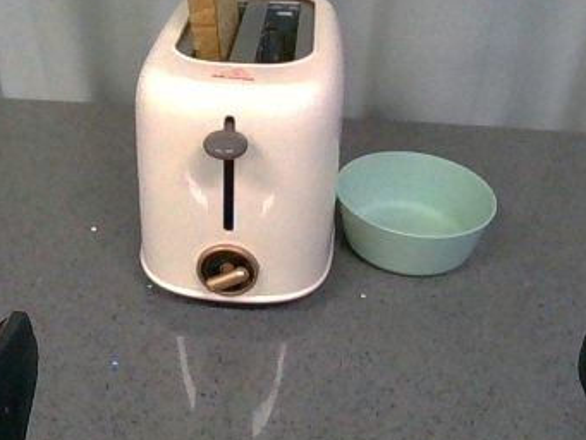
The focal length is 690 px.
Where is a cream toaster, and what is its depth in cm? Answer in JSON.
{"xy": [236, 134], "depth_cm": 37.2}
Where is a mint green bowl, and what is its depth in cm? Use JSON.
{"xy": [416, 208], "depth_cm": 57.4}
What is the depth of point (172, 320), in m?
0.458
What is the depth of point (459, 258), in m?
0.494
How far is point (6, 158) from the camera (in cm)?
65.0
